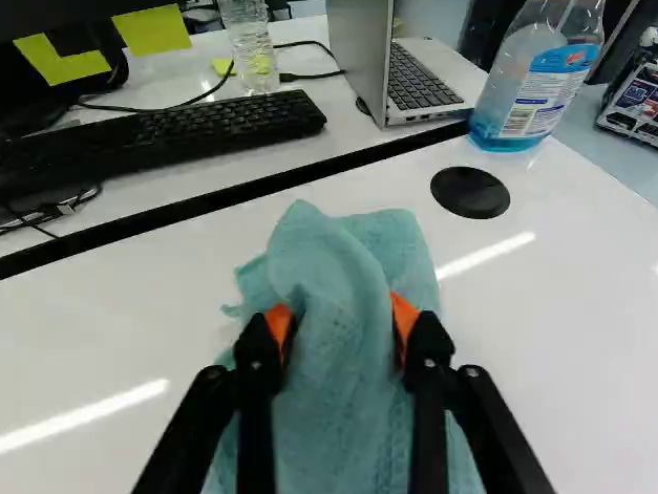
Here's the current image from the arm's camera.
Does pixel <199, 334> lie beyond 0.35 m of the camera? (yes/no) No.
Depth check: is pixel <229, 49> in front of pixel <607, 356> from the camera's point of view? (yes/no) No.
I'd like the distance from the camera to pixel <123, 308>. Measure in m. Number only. 0.222
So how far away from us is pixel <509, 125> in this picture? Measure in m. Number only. 0.298
